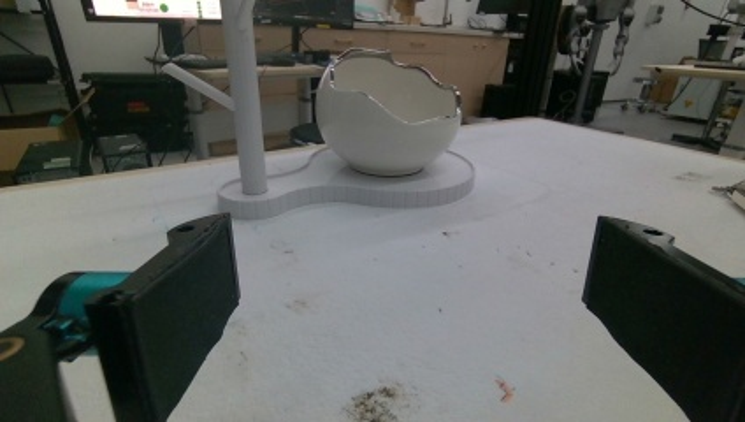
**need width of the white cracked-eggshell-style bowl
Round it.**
12cm

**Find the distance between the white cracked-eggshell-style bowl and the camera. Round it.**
30cm

